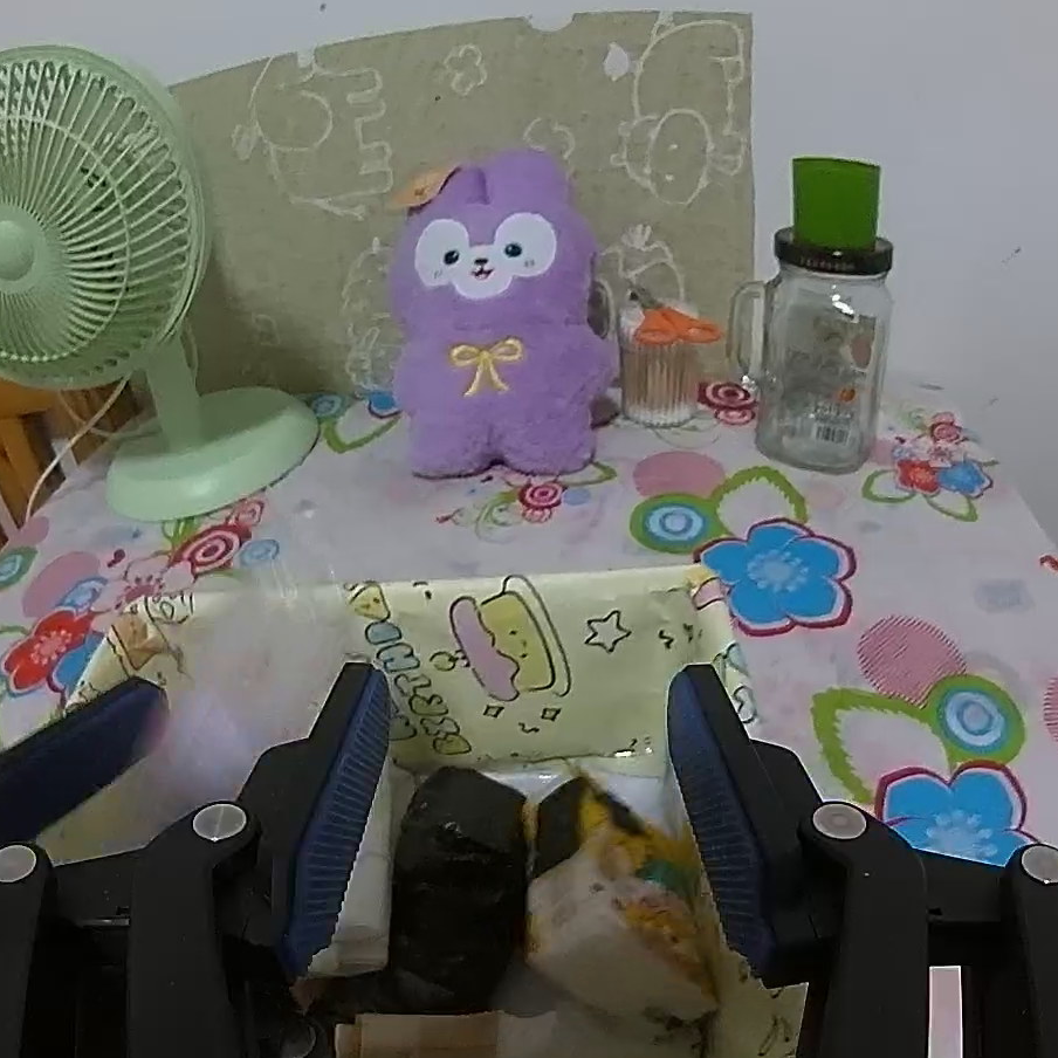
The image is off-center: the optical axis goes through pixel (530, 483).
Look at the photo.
Operator: Provide the 3D position vector of the green fan in the camera's frame, axes x right, y forward, z up, in cm.
Robot: (-25.1, 30.1, 15.2)
Operator: Along the camera axes (x right, y forward, z up), how far is the purple plush from the camera in each direction? Give signed values in cm.
Robot: (-1.4, 42.7, 7.7)
